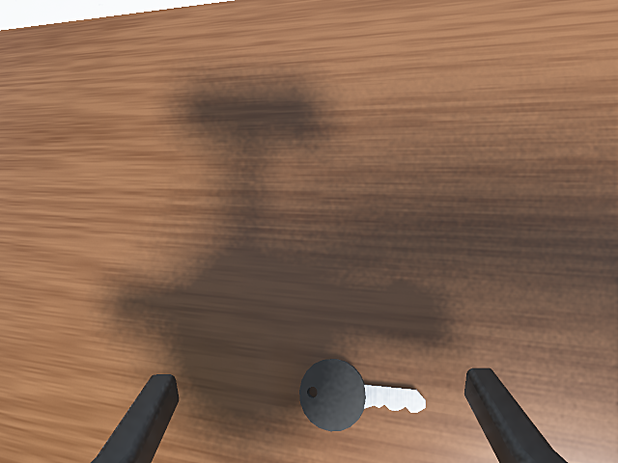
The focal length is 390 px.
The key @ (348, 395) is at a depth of one hundred forty-five millimetres.
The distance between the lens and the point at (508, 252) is one hundred forty-eight millimetres.
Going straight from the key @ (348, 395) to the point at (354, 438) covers fifteen millimetres.
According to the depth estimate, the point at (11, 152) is two hundred thirty-three millimetres from the camera.
